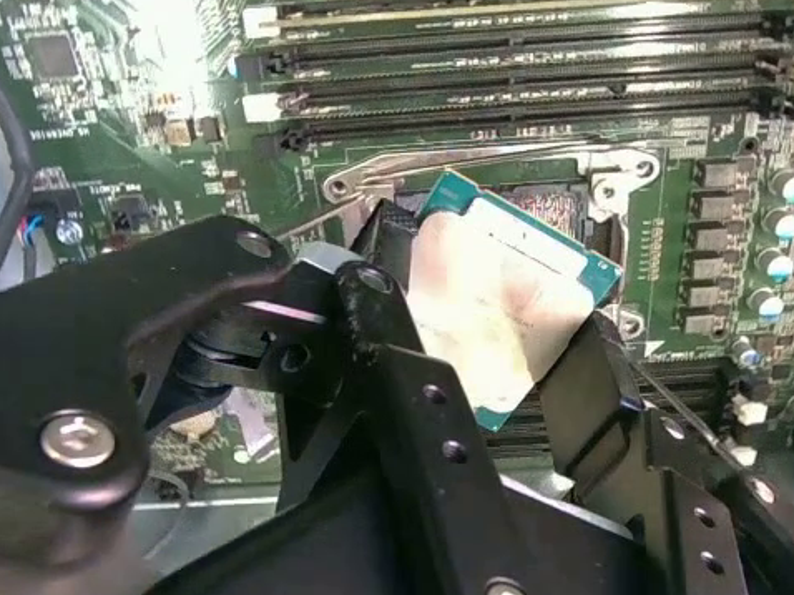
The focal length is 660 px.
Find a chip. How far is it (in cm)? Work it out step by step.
Location: (53, 60)
Opposite edges: (30, 61), (73, 54)
Apparent size = √((73 − 30)² + (61 − 54)²) = 44 px
True size ≈ 1.3 cm
Depth = focal length × true size ÷ apparent size = 660 × 1.3 ÷ 44 = 19.5 cm
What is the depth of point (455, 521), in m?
0.071
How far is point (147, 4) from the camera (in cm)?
17.7
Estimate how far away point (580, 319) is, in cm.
14.9
